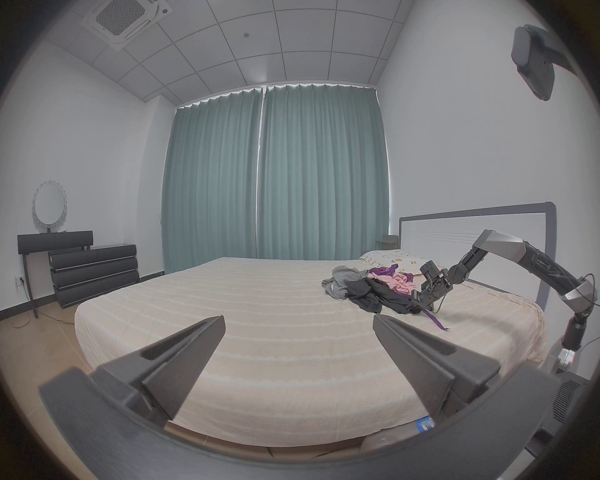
What is the distance between the camera and the spot at pixel [190, 155]? In cm, please. Just the number.
198
what is distance of the spot at pixel [295, 94] to the camera
In cm, please. Just the number.
184
Please estimate how far the spot at pixel [337, 160] lies from the spot at pixel [295, 94]. In cm, please. Just the number.
121
What distance is the spot at pixel [170, 194] from the camera at? In cm, please. Just the number.
204
